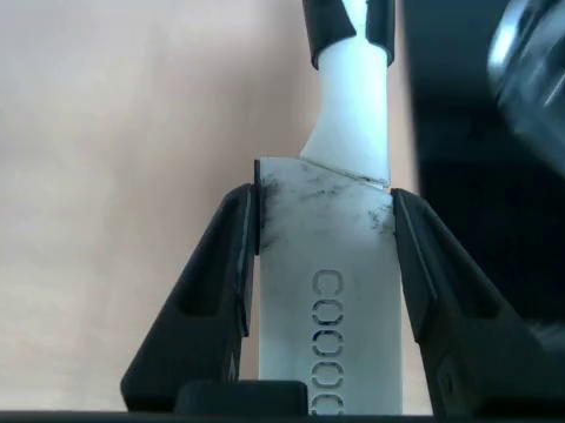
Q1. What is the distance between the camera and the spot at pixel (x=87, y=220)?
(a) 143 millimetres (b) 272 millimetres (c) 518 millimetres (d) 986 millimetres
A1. (b) 272 millimetres

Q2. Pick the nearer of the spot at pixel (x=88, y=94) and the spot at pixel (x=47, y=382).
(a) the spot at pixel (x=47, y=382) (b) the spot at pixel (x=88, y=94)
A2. (a) the spot at pixel (x=47, y=382)

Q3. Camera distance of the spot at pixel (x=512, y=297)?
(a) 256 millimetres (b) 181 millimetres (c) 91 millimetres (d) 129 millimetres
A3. (a) 256 millimetres

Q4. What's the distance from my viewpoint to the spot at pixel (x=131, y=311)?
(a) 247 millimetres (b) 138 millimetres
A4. (a) 247 millimetres

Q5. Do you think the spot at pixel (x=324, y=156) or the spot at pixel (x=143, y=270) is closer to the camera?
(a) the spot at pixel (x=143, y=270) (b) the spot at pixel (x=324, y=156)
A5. (b) the spot at pixel (x=324, y=156)

